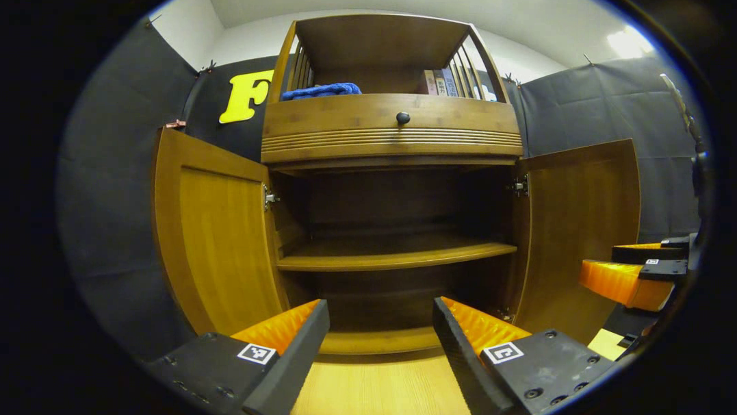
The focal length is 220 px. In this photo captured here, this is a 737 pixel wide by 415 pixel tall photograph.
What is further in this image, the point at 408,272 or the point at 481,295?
the point at 408,272

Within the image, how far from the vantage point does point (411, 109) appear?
38.3cm

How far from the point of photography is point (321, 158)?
0.39 m

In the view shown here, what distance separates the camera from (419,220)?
2.429 ft

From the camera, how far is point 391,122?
38.5 centimetres

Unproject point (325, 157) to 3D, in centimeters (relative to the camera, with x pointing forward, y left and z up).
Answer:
(38.7, 8.0, 10.4)

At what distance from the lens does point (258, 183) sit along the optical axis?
35.3 centimetres

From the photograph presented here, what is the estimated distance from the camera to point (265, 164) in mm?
386

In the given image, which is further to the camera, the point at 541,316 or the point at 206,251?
the point at 541,316

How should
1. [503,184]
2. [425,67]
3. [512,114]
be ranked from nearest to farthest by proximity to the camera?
[512,114]
[503,184]
[425,67]

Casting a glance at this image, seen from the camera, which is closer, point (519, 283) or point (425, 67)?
point (519, 283)

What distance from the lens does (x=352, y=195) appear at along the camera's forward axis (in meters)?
0.73

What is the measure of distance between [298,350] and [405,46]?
0.91 meters

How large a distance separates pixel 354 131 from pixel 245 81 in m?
0.83

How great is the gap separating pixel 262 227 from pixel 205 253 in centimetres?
17.3

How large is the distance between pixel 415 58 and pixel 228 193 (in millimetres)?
841

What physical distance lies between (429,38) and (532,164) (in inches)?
23.94

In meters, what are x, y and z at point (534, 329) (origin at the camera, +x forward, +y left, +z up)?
(0.301, -0.358, -0.312)

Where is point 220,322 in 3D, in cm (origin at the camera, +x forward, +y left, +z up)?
(18.0, 17.8, -15.7)

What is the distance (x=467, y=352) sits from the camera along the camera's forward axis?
0.07 meters

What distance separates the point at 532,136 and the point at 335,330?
143.7 centimetres

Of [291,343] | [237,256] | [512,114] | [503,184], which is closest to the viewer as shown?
[291,343]

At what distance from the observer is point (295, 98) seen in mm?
425
